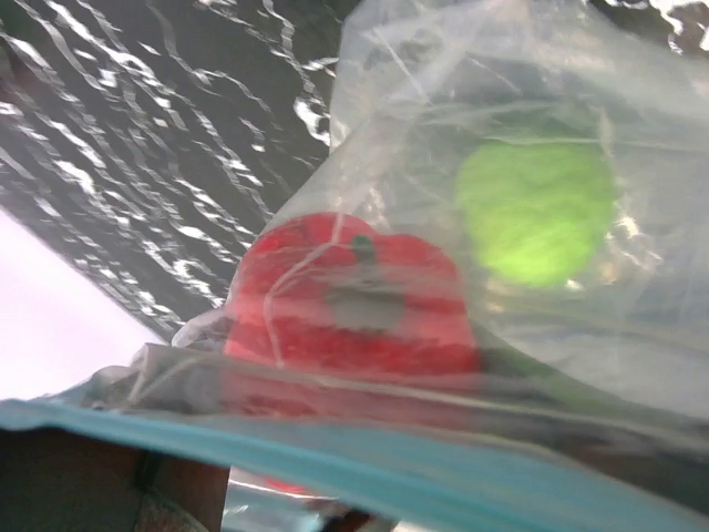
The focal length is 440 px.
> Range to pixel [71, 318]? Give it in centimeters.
66.8
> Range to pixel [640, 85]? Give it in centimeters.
19.3
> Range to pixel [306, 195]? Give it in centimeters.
32.2
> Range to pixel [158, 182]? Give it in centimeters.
39.6
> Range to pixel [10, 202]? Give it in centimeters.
56.5
